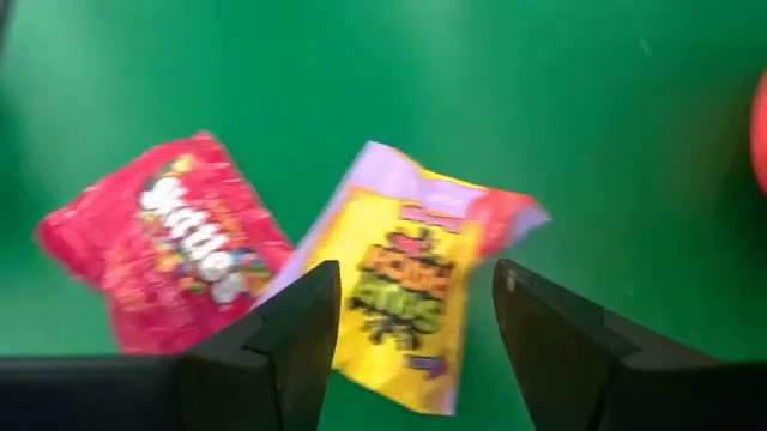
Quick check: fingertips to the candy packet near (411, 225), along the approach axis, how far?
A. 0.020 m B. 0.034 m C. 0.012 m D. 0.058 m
B
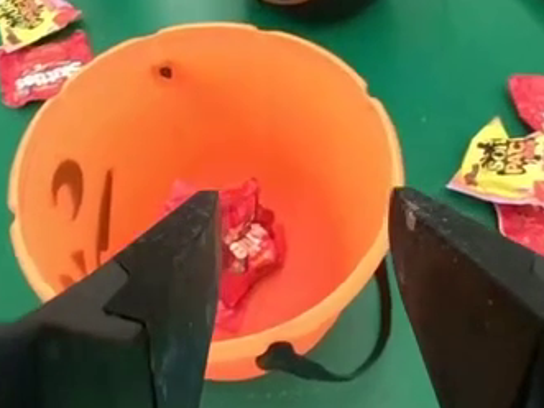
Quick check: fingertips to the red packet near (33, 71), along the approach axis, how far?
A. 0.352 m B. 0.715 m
A
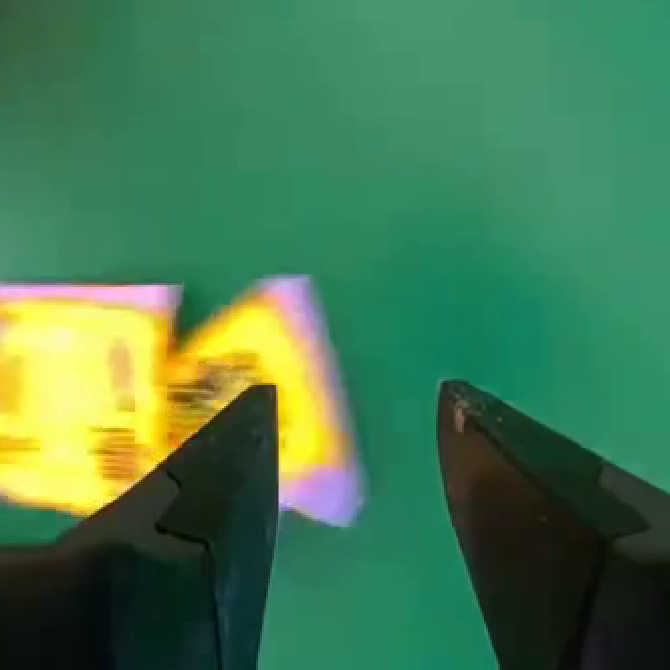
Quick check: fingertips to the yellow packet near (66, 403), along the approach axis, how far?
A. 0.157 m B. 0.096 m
B
